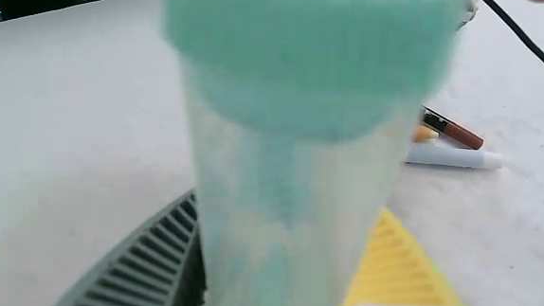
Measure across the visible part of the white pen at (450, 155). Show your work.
True span ≈ 5.9 cm
Opposite edges: (408, 152), (502, 160)
Span in the image = √((502 - 408)² + (160 - 152)²) = 94 px
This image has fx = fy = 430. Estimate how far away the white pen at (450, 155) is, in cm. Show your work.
Depth = focal length · true span / span in the image = 430 · 5.9 / 94 = 27.0 cm
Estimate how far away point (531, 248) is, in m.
0.24
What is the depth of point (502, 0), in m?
0.42
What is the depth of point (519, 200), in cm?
26.1
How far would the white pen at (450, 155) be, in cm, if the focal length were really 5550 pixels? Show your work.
Depth = focal length · true span / span in the image = 5550 · 5.9 / 94 = 348.4 cm
